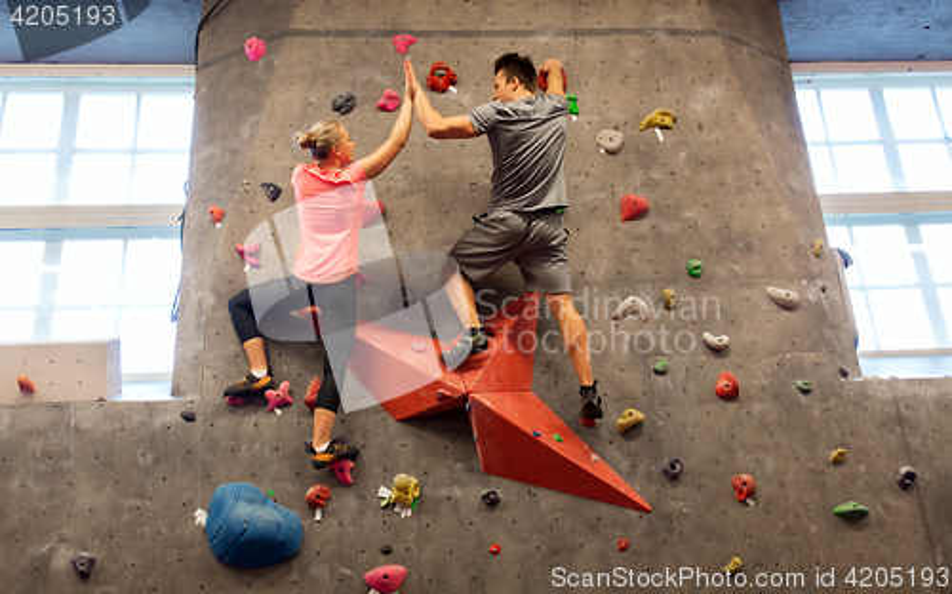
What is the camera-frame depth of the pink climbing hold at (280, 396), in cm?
266.8
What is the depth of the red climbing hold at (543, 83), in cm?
303.5
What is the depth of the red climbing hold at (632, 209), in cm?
302.1
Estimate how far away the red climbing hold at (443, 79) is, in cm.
311.9
